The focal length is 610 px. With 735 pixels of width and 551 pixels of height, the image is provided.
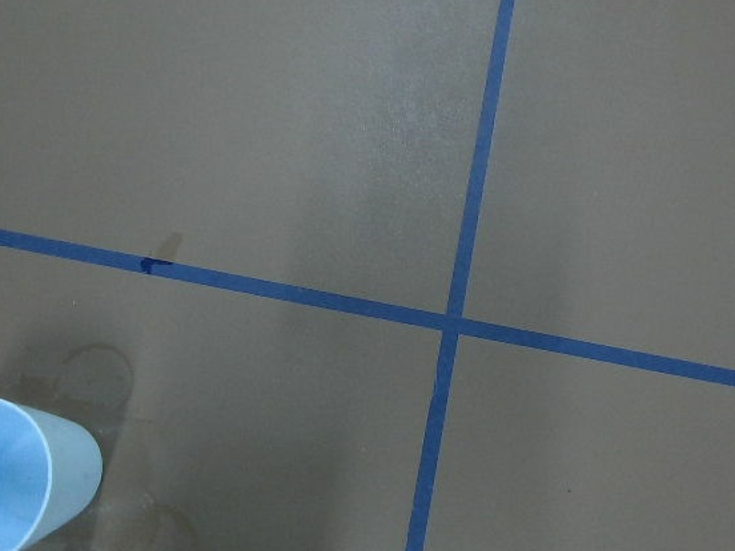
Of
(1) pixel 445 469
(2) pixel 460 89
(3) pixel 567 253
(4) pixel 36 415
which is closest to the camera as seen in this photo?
(4) pixel 36 415

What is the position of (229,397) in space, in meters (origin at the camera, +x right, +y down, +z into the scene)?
(-0.080, 0.071, 0.360)

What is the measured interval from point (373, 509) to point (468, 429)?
0.231 ft

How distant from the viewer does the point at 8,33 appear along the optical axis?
0.413 m

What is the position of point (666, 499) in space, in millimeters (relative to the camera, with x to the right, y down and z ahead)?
(173, 130, 349)

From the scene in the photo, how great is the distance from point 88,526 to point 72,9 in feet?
1.074

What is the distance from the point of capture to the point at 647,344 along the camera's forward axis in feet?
1.212

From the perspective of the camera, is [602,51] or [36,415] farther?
[602,51]

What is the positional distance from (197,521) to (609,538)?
23.2 centimetres

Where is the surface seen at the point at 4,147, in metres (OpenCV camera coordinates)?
(-0.228, -0.081, 0.394)

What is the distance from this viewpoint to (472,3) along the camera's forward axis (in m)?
0.422

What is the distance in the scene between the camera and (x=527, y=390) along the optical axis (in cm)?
36.2

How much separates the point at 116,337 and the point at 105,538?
11.1cm

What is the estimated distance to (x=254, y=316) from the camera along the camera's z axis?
371 mm

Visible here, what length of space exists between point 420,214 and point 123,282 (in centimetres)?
18.5

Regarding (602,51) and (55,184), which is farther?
(602,51)

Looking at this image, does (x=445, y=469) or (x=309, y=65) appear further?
(x=309, y=65)

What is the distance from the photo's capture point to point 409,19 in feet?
1.373

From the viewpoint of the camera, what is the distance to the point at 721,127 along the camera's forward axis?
1.321 feet

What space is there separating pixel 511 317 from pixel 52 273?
0.913 feet

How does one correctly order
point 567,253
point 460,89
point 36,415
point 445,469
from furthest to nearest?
1. point 460,89
2. point 567,253
3. point 445,469
4. point 36,415

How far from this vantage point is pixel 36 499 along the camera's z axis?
344mm

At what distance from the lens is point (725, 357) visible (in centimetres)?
36.8
